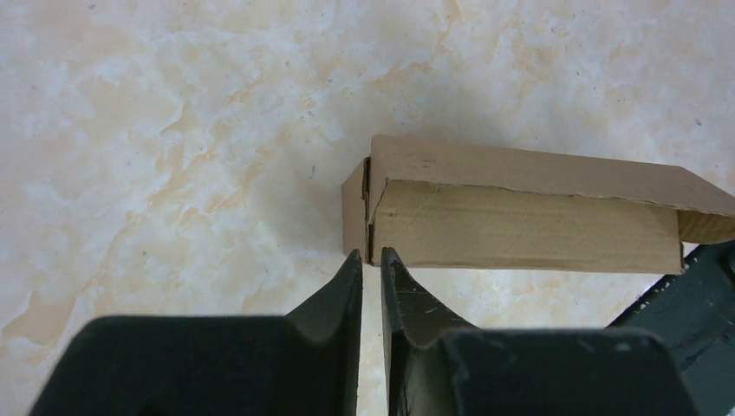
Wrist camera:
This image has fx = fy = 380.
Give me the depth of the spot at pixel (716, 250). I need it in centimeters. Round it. The spot at pixel (716, 250) sits about 32 cm away.
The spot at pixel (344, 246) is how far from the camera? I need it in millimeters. Somewhere near 257 mm.
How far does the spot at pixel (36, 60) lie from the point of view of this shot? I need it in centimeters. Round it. It's 23 cm away.
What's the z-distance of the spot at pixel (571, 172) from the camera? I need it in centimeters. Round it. Around 17 cm.
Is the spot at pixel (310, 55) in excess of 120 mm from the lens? Yep.
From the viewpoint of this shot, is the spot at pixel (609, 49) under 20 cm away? Nope.
